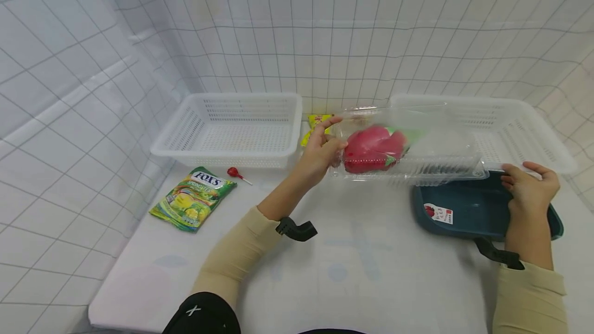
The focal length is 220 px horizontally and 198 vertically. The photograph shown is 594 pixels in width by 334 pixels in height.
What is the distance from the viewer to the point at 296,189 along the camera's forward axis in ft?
1.159

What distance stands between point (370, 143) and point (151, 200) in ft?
1.722

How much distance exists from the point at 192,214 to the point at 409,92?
646mm

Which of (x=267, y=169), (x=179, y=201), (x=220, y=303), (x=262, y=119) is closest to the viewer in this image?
(x=220, y=303)

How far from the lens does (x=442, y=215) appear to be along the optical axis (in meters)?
0.491

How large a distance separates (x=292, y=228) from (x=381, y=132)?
0.229 metres

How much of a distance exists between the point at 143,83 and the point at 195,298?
448 millimetres

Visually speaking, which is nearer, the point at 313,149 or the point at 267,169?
the point at 313,149

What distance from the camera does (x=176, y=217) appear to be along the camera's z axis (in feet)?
1.604

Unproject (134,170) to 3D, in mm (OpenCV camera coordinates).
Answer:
(-357, 8, 460)

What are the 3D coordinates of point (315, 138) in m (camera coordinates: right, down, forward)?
(0.016, -0.055, 0.378)

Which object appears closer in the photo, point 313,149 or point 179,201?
point 313,149

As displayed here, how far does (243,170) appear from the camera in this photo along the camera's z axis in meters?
0.590

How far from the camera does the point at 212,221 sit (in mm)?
498

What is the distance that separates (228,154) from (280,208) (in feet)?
1.099

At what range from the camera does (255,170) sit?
0.592 m

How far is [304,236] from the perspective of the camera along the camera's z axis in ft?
1.181

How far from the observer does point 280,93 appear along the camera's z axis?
0.637 meters

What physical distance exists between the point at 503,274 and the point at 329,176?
1.216ft

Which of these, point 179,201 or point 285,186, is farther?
point 179,201

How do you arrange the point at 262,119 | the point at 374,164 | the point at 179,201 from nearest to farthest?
the point at 374,164 < the point at 179,201 < the point at 262,119

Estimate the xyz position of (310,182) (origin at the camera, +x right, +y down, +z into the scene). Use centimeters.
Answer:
(0.7, 2.7, 36.0)

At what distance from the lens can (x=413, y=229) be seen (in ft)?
1.535
